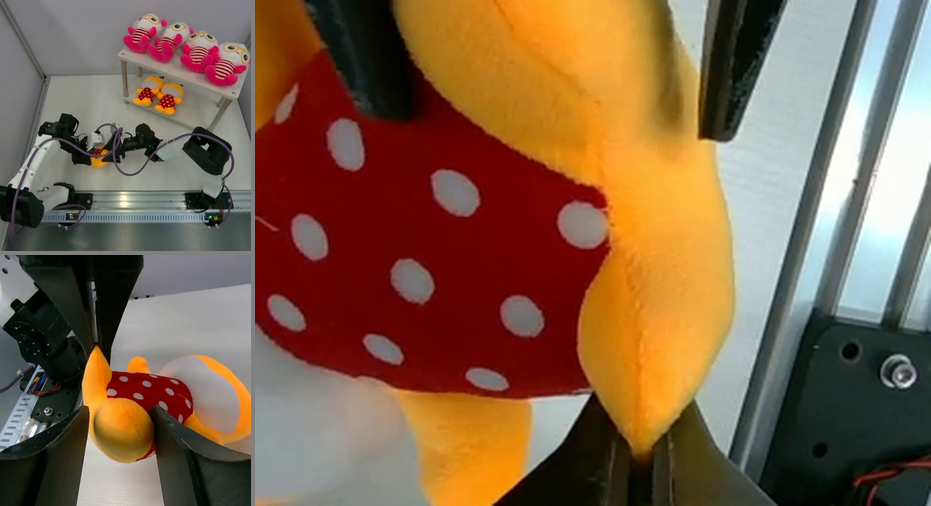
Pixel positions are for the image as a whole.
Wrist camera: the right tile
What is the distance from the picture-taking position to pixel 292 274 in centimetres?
14.7

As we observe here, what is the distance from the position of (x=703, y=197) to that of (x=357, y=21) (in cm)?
5.4

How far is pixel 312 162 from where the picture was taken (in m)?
0.14

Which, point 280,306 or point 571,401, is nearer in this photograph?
point 280,306

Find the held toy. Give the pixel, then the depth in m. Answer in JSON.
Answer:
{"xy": [527, 199], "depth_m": 0.123}

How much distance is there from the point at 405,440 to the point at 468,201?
163 millimetres

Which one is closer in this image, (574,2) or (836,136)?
(574,2)

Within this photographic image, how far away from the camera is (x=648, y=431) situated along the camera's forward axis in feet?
0.36

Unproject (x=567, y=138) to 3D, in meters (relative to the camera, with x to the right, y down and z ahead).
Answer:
(-0.003, -0.016, 0.110)

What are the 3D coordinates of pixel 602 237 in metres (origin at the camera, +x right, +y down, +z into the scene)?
(0.001, -0.002, 0.122)

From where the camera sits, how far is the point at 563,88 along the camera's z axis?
104 mm

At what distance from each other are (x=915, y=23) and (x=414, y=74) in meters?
0.21

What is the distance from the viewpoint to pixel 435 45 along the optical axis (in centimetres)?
10.7

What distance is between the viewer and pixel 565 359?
0.14 meters

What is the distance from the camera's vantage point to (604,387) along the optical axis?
0.388 ft

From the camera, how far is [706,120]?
0.11m

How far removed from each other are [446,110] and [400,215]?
0.81 inches

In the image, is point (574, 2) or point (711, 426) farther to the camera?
point (711, 426)
